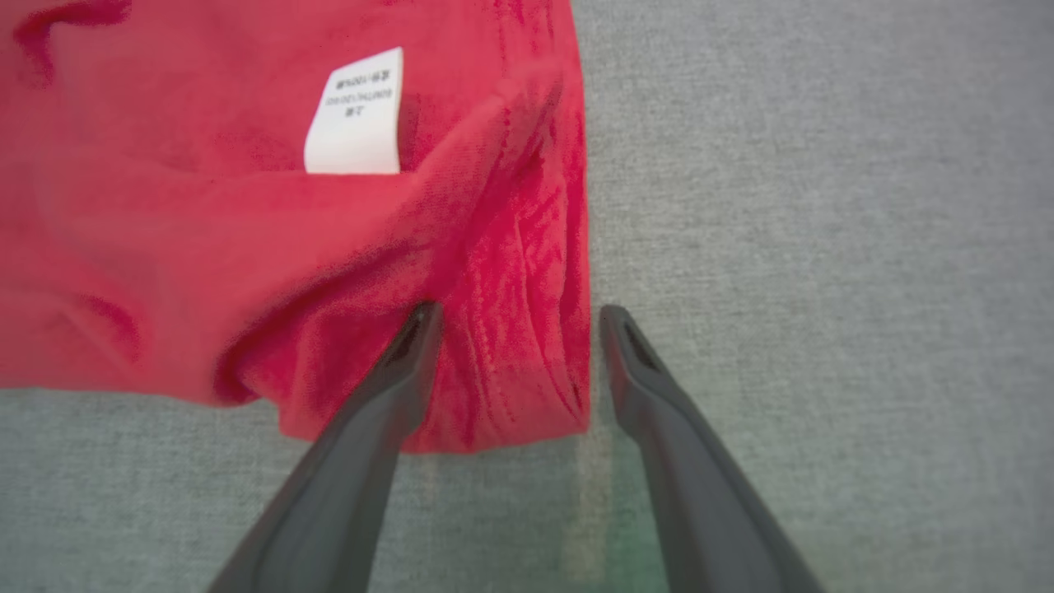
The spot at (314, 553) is 44 millimeters above the table.
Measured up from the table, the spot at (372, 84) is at 22 millimeters.
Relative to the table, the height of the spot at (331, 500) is 40 millimeters.
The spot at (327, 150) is 19 millimeters above the table.
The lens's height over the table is 104 millimeters.
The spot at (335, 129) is 21 millimeters above the table.
